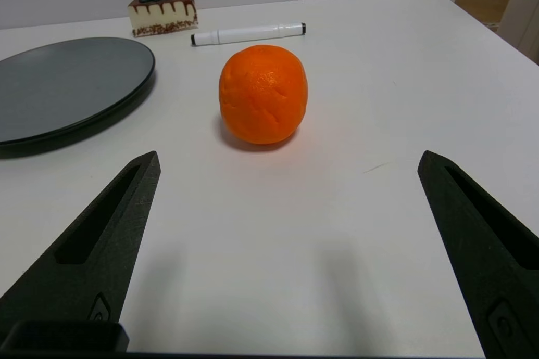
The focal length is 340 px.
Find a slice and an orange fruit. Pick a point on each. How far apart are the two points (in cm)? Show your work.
Slice: at (162, 13), depth ≈ 48.3 cm
Orange fruit: at (264, 93), depth ≈ 25.3 cm
Gap across the image ≈ 22.4 cm
Depth gap = 48.3 - 25.3 = 23.0 cm
Distance = √(gap across the image² + depth gap²) = √(22.4² + 23.0²) = 32.1 cm
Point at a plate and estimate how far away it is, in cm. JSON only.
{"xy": [43, 88], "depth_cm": 39.1}
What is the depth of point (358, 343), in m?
0.176
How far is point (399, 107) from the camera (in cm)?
32.5
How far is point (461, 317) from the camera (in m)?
0.181
